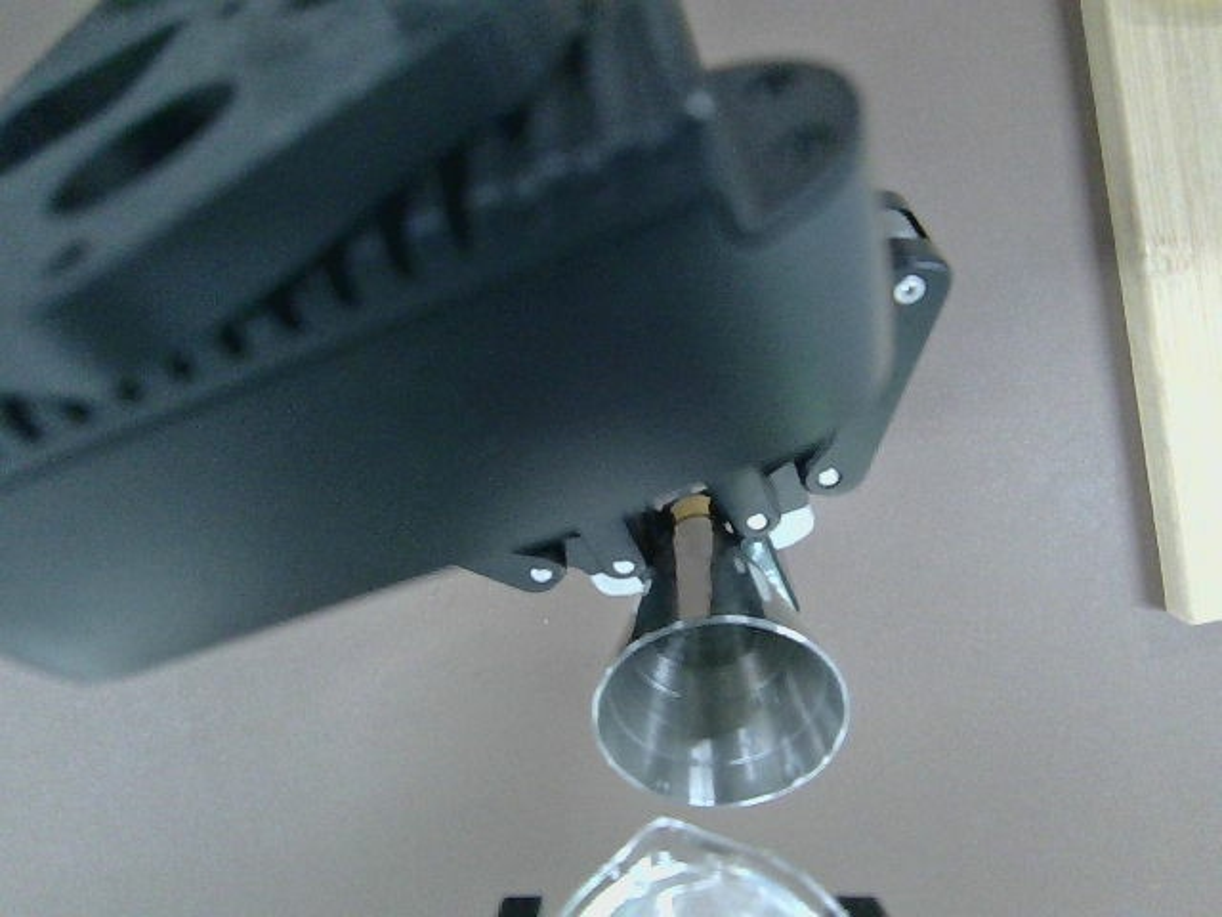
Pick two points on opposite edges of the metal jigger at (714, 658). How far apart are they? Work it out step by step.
Actual span ≈ 4.2 cm
Endpoints: (635, 626), (847, 713)
Apparent span = √((847 - 635)² + (713 - 626)²) = 229 px
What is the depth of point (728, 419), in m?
0.075
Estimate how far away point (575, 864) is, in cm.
39.1
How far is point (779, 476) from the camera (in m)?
0.191
